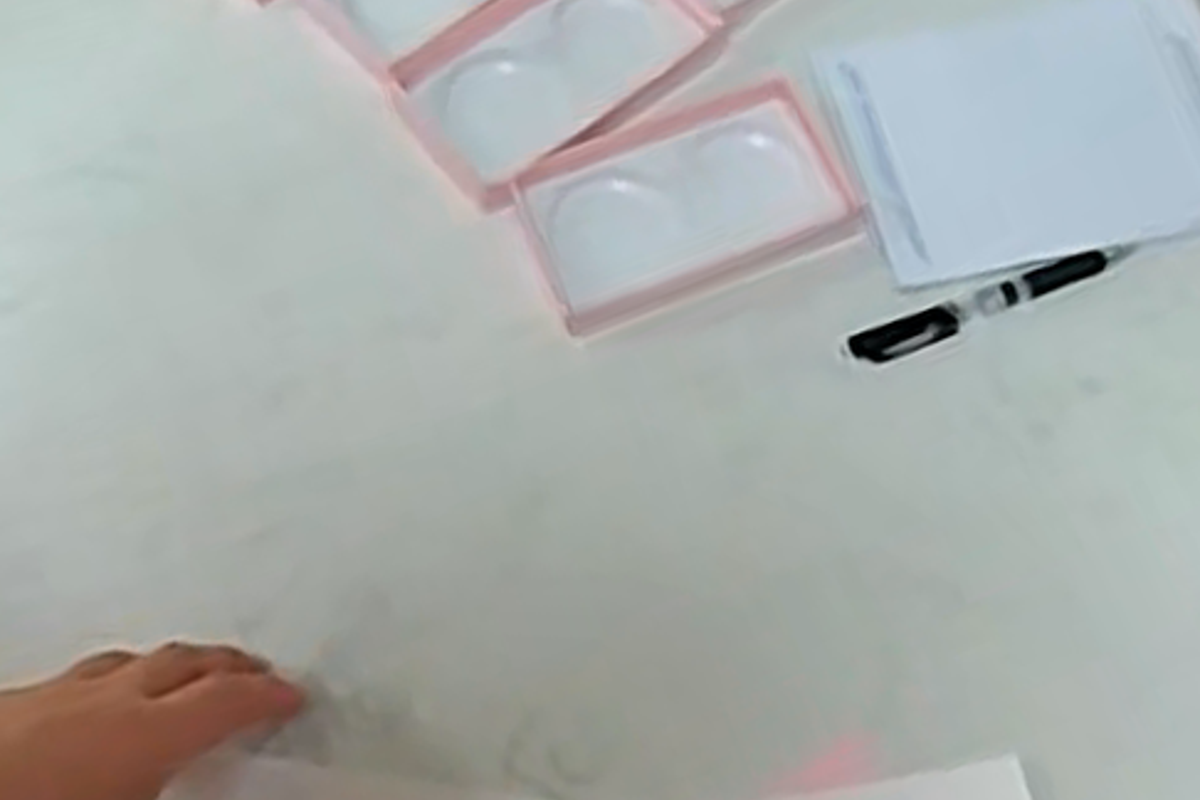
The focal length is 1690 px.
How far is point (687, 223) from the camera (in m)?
0.755
